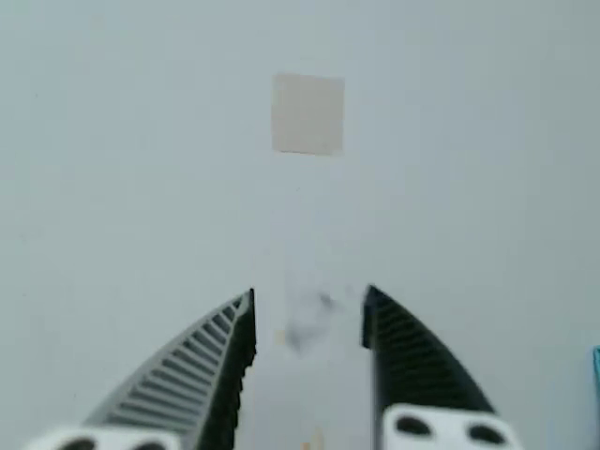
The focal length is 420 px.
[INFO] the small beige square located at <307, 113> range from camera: 301 mm
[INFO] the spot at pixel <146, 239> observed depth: 283 mm
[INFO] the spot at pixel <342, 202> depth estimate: 319 mm
